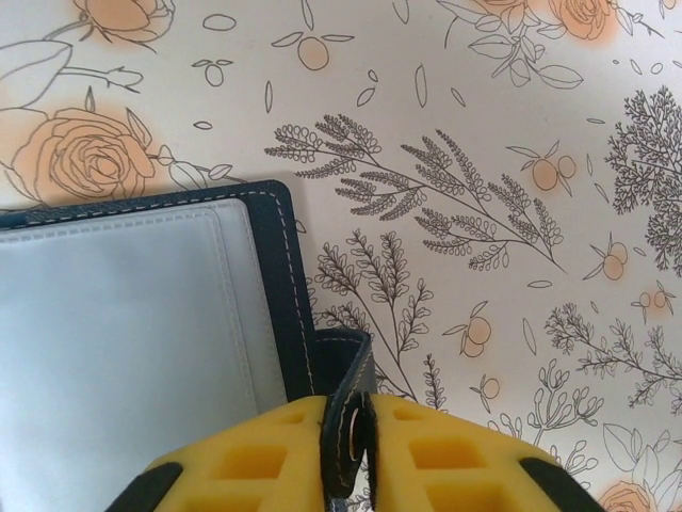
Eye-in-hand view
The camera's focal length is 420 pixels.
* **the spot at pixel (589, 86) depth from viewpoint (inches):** 6.0
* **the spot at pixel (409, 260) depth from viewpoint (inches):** 5.0
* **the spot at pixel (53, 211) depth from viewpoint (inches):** 3.7
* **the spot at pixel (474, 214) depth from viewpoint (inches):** 5.3
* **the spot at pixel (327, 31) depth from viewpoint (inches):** 4.6
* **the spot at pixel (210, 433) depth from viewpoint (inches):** 4.2
